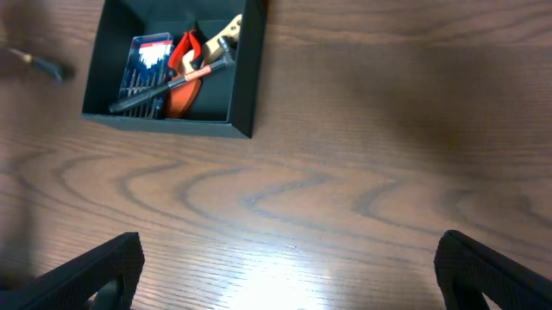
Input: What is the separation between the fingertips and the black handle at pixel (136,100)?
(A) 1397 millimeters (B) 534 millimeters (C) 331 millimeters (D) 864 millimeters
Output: C
